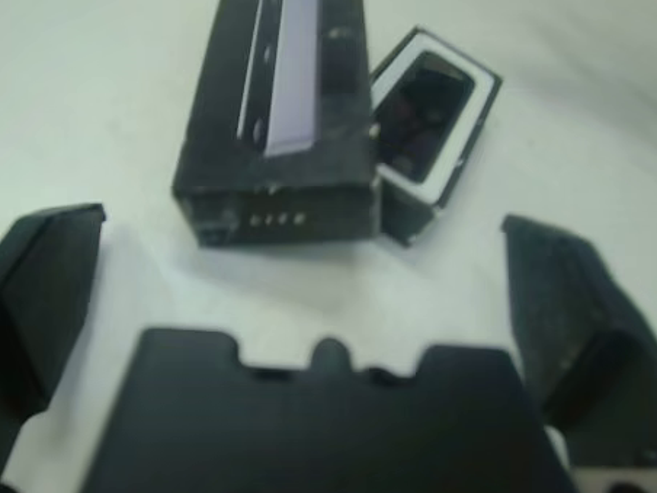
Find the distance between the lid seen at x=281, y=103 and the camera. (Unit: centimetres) 12.6 cm or so.
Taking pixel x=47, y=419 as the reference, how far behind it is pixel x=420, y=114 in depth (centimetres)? It's 8.3 cm farther away.
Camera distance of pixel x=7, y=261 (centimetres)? Its depth is about 7.3 cm.
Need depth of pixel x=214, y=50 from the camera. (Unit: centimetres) About 14.5 cm.
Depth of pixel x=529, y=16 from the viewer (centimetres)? Its depth is about 32.7 cm.
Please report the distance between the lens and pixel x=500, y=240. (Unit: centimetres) Pixel x=500, y=240 sits about 18.3 cm away.
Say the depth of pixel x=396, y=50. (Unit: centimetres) Roughly 19.2 cm from the viewpoint.
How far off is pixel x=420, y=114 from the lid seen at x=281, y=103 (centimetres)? Around 7.2 cm.
